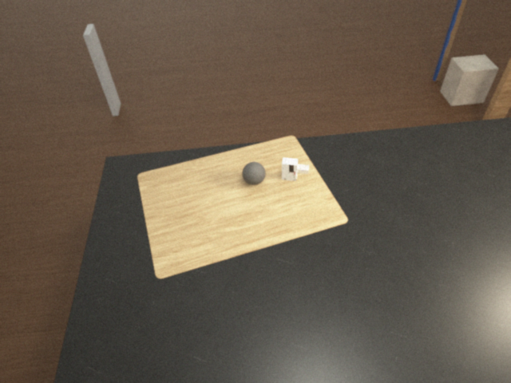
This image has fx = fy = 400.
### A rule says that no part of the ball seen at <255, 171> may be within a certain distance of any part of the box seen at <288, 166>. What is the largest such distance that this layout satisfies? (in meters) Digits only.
0.046

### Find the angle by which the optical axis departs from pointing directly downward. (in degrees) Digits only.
43

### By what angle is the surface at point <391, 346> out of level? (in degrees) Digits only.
0

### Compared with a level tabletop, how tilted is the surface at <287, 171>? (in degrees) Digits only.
90

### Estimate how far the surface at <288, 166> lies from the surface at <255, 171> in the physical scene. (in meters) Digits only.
0.094

